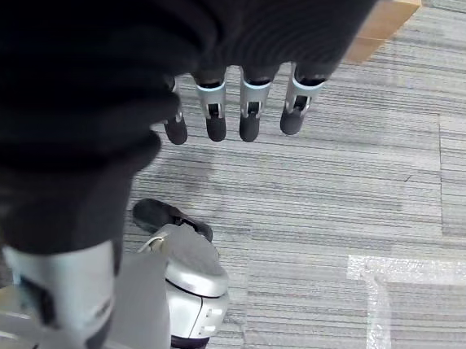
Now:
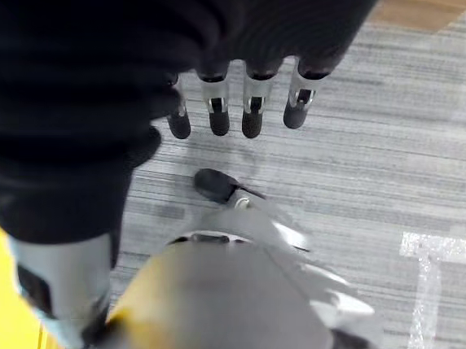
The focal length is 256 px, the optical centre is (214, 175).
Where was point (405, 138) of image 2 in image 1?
[341, 162]
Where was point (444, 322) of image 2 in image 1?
[398, 346]
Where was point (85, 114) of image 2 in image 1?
on the gripper
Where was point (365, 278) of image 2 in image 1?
[316, 306]
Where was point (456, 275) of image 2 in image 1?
[403, 295]
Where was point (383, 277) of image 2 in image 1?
[333, 303]
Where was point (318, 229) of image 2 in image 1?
[266, 258]
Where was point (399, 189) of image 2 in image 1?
[340, 211]
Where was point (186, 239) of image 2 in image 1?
moved
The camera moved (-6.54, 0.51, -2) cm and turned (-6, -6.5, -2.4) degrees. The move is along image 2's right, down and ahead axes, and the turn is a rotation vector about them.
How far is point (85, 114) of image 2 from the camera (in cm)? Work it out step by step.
Match in image 1: it moves with the camera, so can't triangulate
Depth by eye ≈ 4.7 cm
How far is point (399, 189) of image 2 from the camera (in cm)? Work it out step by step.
Match in image 1: (340, 211)
Lens distortion: small
With the camera's turn undone = (340, 211) rotated by (6, 6.5, 2.4) degrees = (376, 192)
Parallax in x = 376 - 399 = -23 px
Pixels from centre = 376 - 214 = 162 px
Depth = (focal length × move right - pixels from centre × move ahead) / parallax = (256 × (-6.54) - 162 × (-2)) / (-23) = (-1674.24 - (-324)) / (-23) = -1350.24 / (-23) = 58.7 cm
